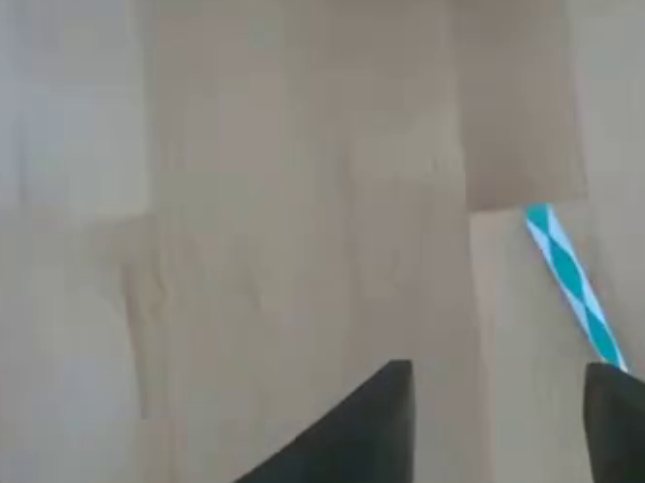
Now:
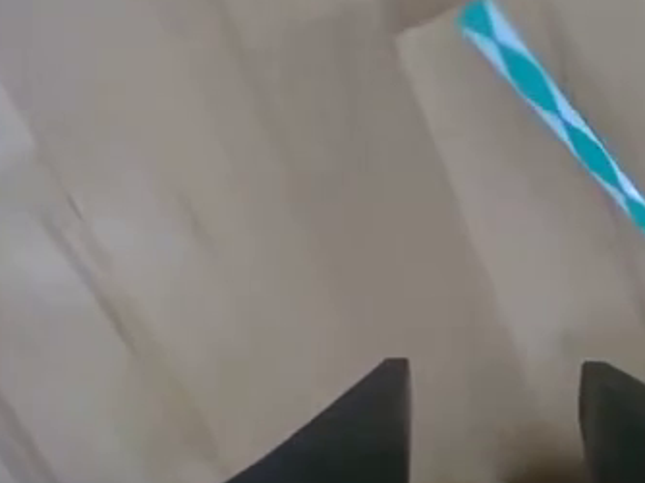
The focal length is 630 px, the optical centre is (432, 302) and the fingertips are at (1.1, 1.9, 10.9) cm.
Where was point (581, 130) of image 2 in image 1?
[598, 318]
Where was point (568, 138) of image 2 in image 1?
[586, 322]
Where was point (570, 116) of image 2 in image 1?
[592, 305]
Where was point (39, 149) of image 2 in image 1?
[150, 215]
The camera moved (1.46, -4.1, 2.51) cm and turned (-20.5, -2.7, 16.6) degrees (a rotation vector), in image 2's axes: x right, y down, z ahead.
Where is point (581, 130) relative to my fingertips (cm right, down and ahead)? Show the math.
In image 1: (598, 318)
Lens distortion: small
With the camera's turn undone = (598, 318) rotated by (20.5, 2.7, -16.6) degrees = (606, 27)
Shift in y = 27 - 130 = -103 px
Pixels from centre = 27 - 302 = -275 px
Depth = (focal length * move down - pixels from centre * move ahead) / shift = (630 * (-4.1) - (-275) * 2.51) / (-103) = (-2583 - (-690.25)) / (-103) = -1892.75 / (-103) = 18.4 cm
Right of the camera = (x - centre x) * depth / focal length = (581 - 432) * 18.4 / 630 = 4.4 cm
Down from the camera = (y - centre y) * depth / focal length = (130 - 302) * 18.4 / 630 = -5.0 cm
Offset = (right, down, depth) - fingertips = (4.4, -5.0, 18.4) - (1.1, 1.9, 10.9) = (3.3, -6.9, 7.5) cm
Between the fingers? no
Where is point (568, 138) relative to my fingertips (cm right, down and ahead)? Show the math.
In image 1: (586, 322)
Lens distortion: small
With the camera's turn undone = (586, 322) rotated by (20.5, 2.7, -16.6) degrees = (594, 36)
Shift in y = 36 - 138 = -102 px
Pixels from centre = 36 - 302 = -266 px
Depth = (focal length * move down - pixels from centre * move ahead) / shift = (630 * (-4.1) - (-266) * 2.51) / (-102) = (-2583 - (-667.66)) / (-102) = -1915.34 / (-102) = 18.8 cm
Right of the camera = (x - centre x) * depth / focal length = (568 - 432) * 18.8 / 630 = 4.1 cm
Down from the camera = (y - centre y) * depth / focal length = (138 - 302) * 18.8 / 630 = -4.9 cm
Offset = (right, down, depth) - fingertips = (4.1, -4.9, 18.8) - (1.1, 1.9, 10.9) = (3.0, -6.8, 7.9) cm
Between the fingers? no
